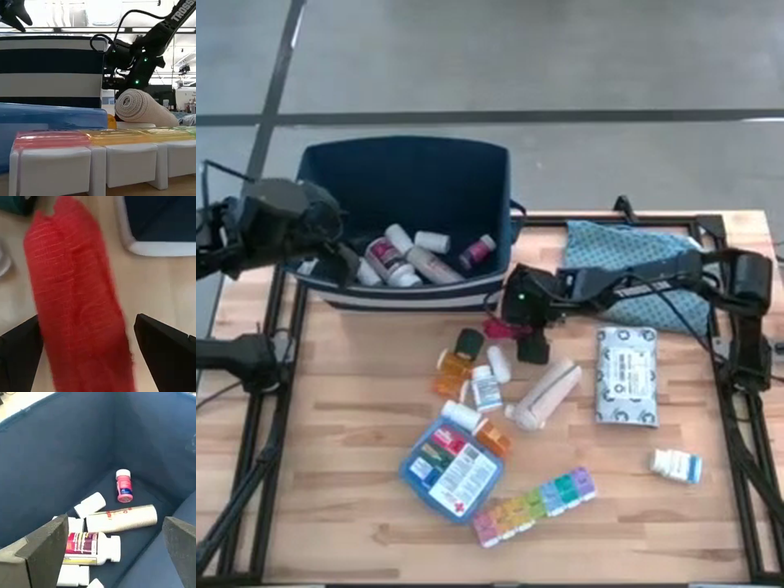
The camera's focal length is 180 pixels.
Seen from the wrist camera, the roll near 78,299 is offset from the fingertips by 1.0 centimetres to the left.
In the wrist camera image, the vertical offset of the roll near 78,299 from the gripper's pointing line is 1.9 centimetres up.
